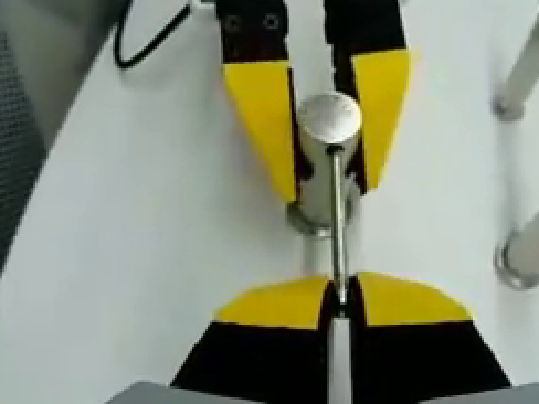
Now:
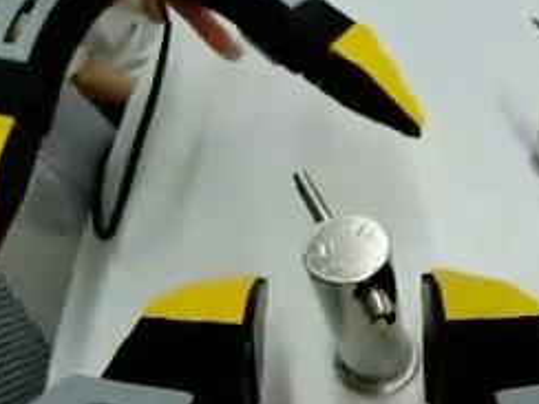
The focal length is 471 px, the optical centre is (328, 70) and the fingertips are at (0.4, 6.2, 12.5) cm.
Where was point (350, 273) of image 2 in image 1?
[327, 134]
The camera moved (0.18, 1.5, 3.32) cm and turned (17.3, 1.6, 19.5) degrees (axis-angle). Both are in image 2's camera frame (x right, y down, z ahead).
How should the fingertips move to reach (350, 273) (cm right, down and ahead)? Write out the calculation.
In image 1: (327, 134)
Lens distortion: too large to triangulate
Estimated depth ≈ 8.8 cm
Right of the camera ≈ 0.4 cm
Down from the camera ≈ 4.0 cm
Offset = (right, down, depth) - fingertips = (0.4, 4.0, 8.8) - (0.4, 6.2, 12.5) = (0.0, -2.2, -3.7) cm
Between the fingers? no
